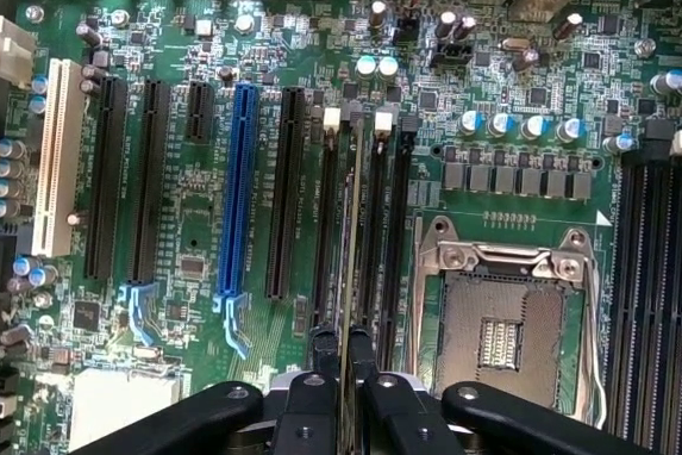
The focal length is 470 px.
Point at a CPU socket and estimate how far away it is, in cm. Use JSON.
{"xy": [505, 321], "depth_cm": 19.4}
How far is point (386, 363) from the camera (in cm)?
19.6
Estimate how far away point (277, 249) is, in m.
0.20
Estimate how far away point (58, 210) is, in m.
0.20
